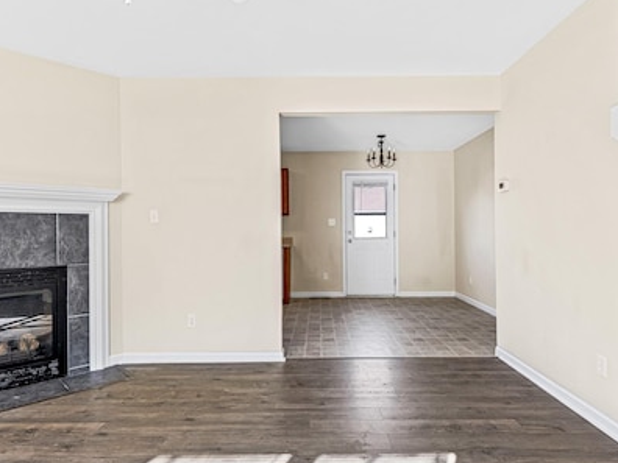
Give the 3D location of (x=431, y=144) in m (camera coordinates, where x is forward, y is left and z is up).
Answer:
(6.97, -1.94, 1.37)

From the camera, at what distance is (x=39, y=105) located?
3392 mm

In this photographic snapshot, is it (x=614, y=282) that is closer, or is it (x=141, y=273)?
(x=614, y=282)

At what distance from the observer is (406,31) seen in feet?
9.56

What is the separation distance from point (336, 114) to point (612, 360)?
267cm

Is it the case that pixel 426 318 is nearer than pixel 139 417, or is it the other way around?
pixel 139 417

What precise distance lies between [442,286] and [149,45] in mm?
5918

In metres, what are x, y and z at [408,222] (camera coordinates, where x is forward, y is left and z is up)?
(7.55, -1.70, 0.16)

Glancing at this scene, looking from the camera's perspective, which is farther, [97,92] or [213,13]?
[97,92]

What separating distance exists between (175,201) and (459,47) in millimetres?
2541

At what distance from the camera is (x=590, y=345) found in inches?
99.5

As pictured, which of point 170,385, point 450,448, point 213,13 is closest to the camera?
point 450,448

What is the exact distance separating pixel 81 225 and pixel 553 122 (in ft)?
11.7

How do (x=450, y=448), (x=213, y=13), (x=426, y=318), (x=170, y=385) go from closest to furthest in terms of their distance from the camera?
(x=450, y=448) < (x=213, y=13) < (x=170, y=385) < (x=426, y=318)

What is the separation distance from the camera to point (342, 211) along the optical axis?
25.0ft

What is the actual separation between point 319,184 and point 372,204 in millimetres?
976

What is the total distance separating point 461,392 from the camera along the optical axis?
303 centimetres

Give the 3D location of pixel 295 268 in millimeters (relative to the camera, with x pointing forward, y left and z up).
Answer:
(7655, 211, -640)

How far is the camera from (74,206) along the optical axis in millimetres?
3574

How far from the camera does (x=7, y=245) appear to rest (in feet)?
10.8

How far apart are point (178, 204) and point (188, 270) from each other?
563mm

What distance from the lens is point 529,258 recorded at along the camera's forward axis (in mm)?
3229

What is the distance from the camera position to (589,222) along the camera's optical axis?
250 centimetres
